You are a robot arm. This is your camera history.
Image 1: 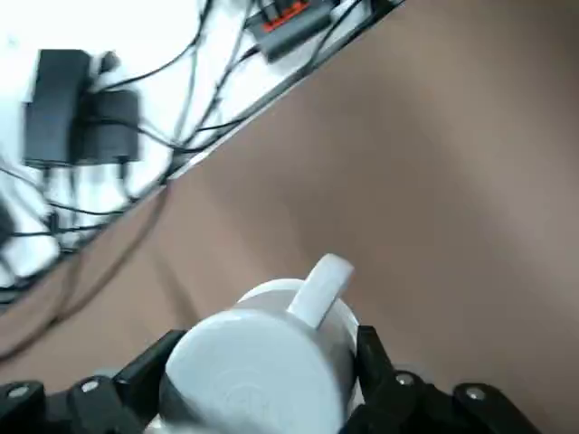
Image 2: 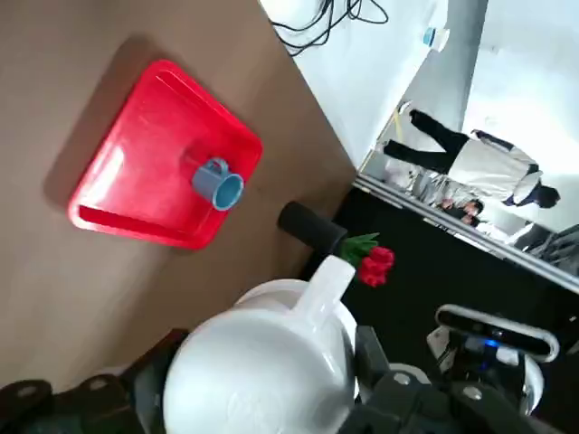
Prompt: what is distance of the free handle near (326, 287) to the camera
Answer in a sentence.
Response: The free handle near (326, 287) sits 13.1 centimetres from the camera.

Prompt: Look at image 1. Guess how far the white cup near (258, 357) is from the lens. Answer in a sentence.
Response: The photo places the white cup near (258, 357) at a depth of 11.2 centimetres.

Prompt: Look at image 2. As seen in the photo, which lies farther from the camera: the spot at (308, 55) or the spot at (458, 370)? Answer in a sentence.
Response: Ranking the spot at (308, 55) and the spot at (458, 370) by depth, the farther comes out as the spot at (308, 55).

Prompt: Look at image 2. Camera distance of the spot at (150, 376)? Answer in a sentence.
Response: From the lens, the spot at (150, 376) is about 11.1 centimetres away.

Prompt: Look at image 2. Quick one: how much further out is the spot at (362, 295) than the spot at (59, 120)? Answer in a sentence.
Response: Relative to the spot at (59, 120), the spot at (362, 295) is further back by 90.6 centimetres.

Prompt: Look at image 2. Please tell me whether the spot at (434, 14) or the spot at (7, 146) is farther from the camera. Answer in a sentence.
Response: Of the two, the spot at (434, 14) and the spot at (7, 146), the farther is the spot at (434, 14).

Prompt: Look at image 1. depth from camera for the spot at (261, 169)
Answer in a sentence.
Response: In camera coordinates, the spot at (261, 169) has a depth of 42.3 centimetres.

